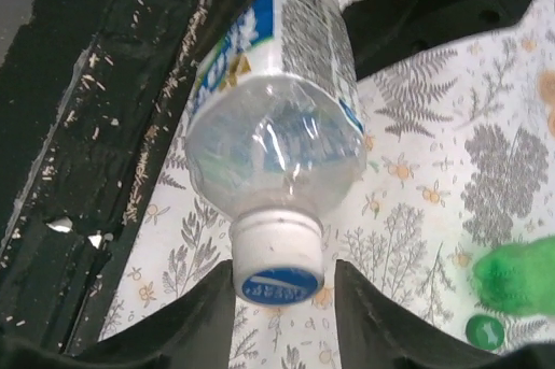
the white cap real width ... 2.8 cm
